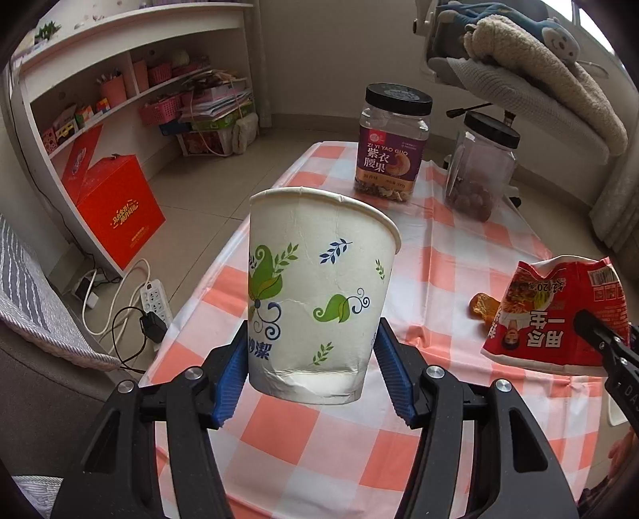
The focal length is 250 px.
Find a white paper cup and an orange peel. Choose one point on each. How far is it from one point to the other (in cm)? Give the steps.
White paper cup: at (316, 291), depth ≈ 8.6 cm
Orange peel: at (484, 307), depth ≈ 23.5 cm
Gap in the image plane ≈ 20.2 cm
Depth gap = 23.5 − 8.6 = 14.9 cm
Straight-line distance = √(gap in the image plane² + depth gap²) = √(20.2² + 14.9²) = 25.1 cm
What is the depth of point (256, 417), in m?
0.186
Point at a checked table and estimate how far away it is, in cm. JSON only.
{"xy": [448, 255], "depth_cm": 29.1}
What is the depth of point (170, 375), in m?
0.204
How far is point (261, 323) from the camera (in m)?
0.090
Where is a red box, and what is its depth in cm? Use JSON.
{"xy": [115, 199], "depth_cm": 54.2}
